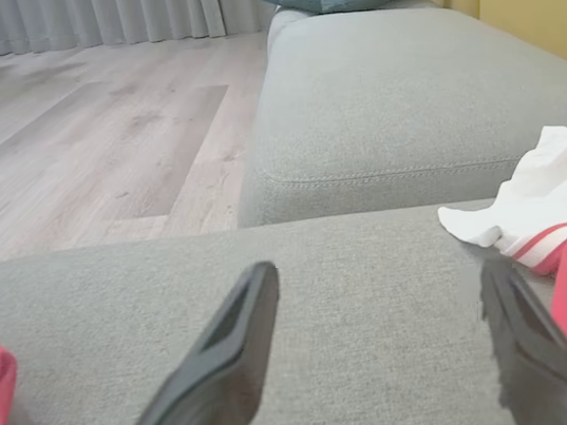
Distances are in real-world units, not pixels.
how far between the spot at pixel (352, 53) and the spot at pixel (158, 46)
Around 280 centimetres, point to point.
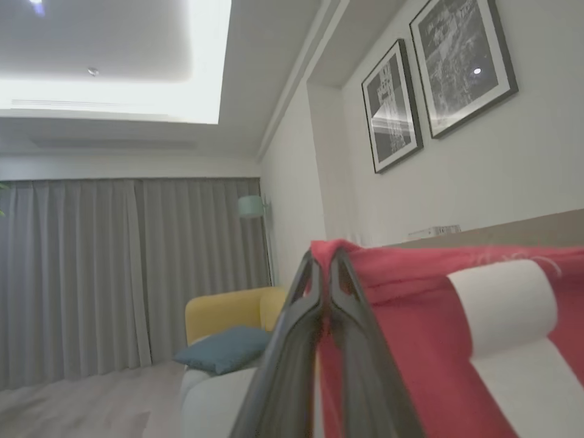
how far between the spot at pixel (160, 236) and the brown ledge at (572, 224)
Around 370 centimetres, point to point.
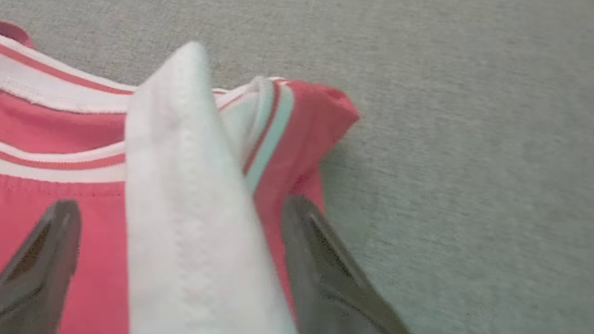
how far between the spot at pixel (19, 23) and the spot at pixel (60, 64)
Around 6 centimetres, point to point.
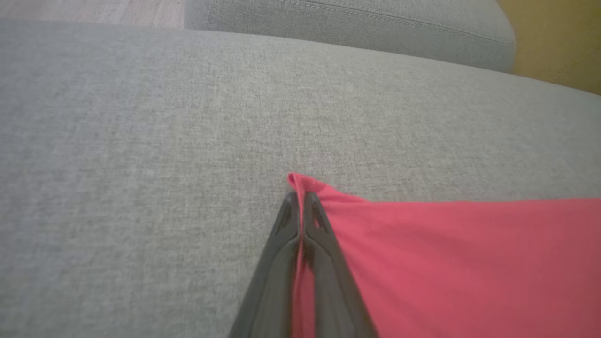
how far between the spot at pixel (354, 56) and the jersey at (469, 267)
Around 15 centimetres, point to point.
